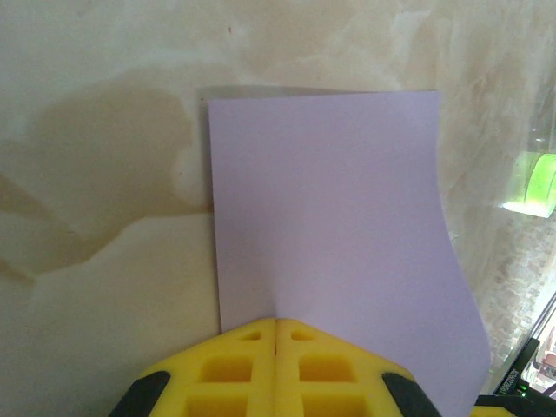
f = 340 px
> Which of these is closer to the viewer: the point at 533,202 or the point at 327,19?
point at 327,19
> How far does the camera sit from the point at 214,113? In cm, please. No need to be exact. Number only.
7
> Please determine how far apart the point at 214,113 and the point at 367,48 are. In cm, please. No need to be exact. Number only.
5
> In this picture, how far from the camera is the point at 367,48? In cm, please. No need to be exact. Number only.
9
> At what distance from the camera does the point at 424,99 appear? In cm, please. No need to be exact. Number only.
12
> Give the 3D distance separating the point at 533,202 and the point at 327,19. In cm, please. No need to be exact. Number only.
24
